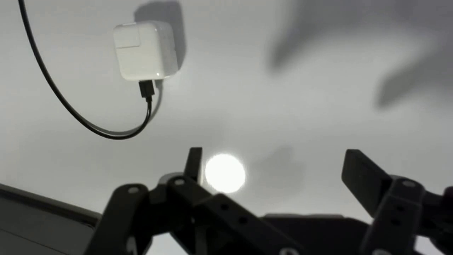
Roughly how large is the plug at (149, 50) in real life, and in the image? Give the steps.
Physical span ≈ 4.9 cm
Endpoints: (116, 55), (174, 47)
Span in pixels = √((174 - 116)² + (55 - 47)²) = 59 px
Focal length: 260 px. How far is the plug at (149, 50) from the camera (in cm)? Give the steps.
Depth = focal length × physical span / span in pixels = 260 × 4.9 / 59 = 21.6 cm
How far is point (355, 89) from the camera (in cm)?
19.5
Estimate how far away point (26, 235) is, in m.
0.384
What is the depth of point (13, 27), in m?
0.278
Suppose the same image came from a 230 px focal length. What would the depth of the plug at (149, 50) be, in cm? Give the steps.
Depth = focal length × physical span / span in pixels = 230 × 4.9 / 59 = 19.1 cm
